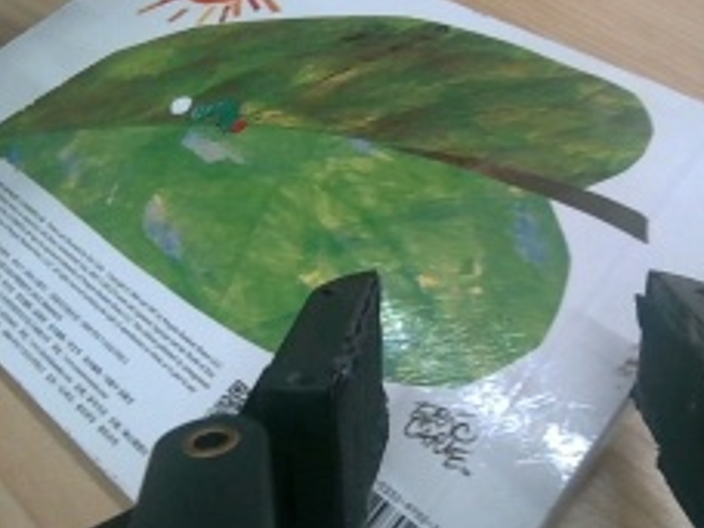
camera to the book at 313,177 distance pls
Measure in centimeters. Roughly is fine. 14 cm
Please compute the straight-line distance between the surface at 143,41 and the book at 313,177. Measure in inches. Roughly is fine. 3 in
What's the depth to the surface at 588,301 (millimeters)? 114 mm
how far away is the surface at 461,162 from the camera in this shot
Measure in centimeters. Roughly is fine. 14 cm
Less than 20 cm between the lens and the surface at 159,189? Yes
